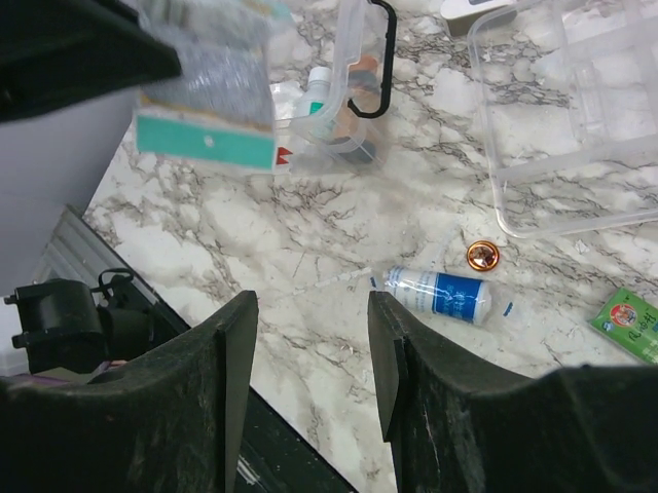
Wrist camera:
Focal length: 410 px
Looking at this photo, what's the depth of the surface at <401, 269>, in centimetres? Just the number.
34.3

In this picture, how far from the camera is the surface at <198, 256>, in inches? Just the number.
19.5

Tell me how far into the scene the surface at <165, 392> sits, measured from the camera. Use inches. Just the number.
2.5

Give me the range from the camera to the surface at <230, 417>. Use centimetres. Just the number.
10.4

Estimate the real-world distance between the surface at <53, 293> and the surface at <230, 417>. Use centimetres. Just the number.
38.7

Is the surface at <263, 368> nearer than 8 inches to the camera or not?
No

